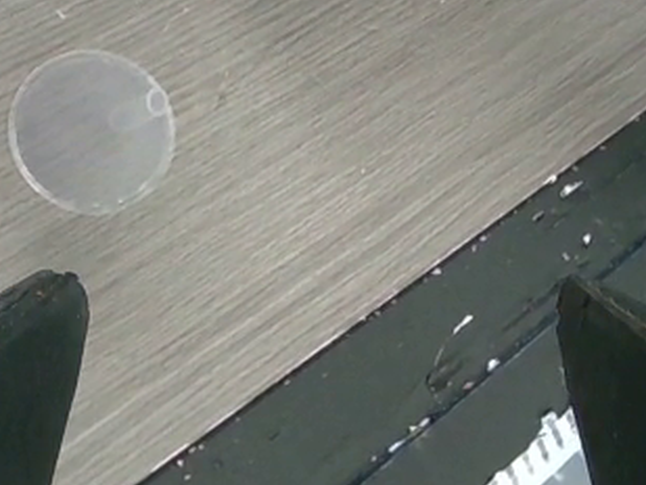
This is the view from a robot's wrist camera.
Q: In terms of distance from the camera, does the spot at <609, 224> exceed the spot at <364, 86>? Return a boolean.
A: True
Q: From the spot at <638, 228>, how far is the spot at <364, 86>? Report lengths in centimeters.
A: 18.3
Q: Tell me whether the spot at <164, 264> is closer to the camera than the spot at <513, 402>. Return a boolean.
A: True
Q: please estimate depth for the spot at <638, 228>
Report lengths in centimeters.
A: 44.7
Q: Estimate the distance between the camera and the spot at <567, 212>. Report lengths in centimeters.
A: 42.4
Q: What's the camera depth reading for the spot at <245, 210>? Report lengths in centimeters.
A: 34.8
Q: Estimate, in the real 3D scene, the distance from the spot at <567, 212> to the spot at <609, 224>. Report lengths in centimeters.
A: 3.0
